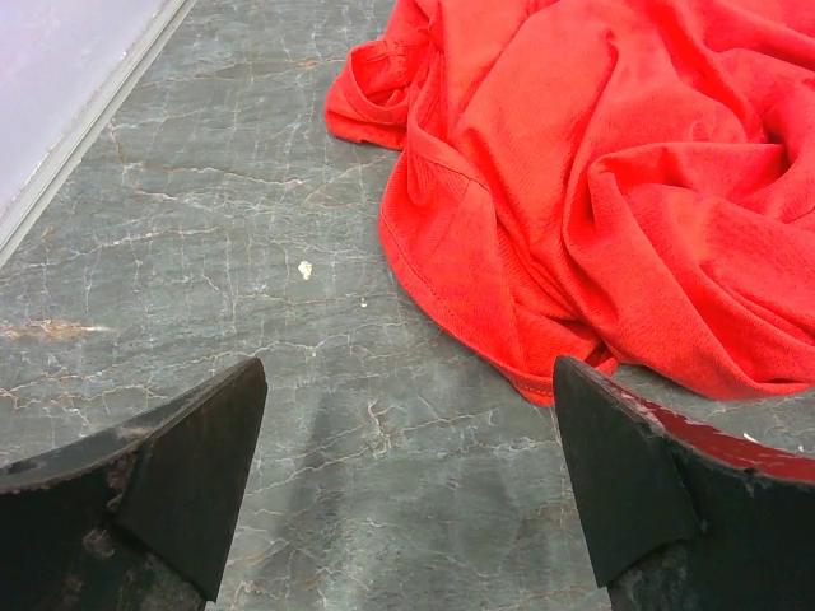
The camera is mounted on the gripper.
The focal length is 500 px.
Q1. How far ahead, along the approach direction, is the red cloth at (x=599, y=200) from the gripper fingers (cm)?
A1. 8.5 cm

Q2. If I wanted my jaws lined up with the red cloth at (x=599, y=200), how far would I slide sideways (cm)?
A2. Right: 8.0 cm

